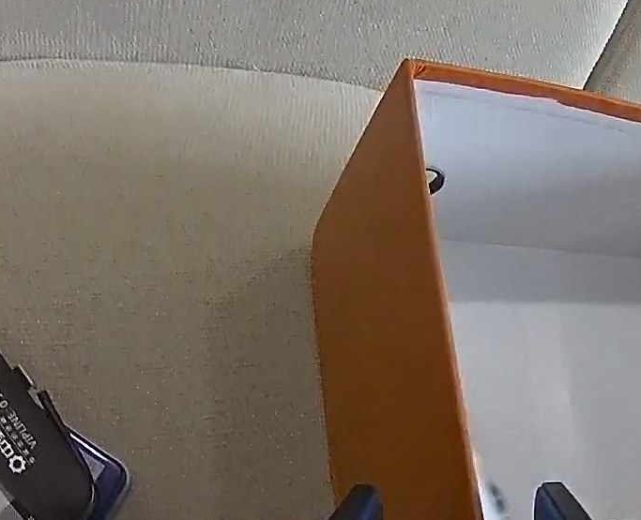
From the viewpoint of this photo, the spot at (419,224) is 206 mm away.
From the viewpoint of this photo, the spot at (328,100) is 383 mm away.
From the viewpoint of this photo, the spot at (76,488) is 211 mm away.
